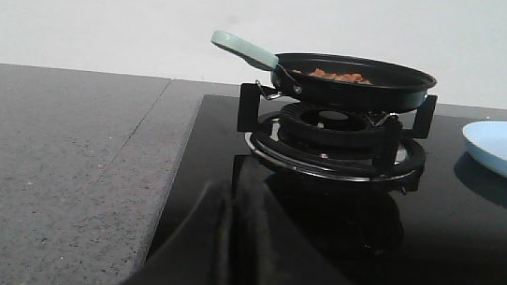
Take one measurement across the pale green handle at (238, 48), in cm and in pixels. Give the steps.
Actual size: about 6.0 cm
Edges: (211, 35), (275, 66)
Size in the image = sqrt((275 - 211)^2 + (66 - 35)^2) = 71 px
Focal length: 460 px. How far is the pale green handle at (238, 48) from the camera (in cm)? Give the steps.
Distance from the camera = focal length * actual size / size in the image = 460 * 6.0 / 71 = 38.9 cm
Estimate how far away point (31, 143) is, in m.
0.434
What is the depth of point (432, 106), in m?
0.496
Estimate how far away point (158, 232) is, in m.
0.302
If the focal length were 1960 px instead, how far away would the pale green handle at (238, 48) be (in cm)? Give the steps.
Distance from the camera = focal length * actual size / size in the image = 1960 * 6.0 / 71 = 165.6 cm
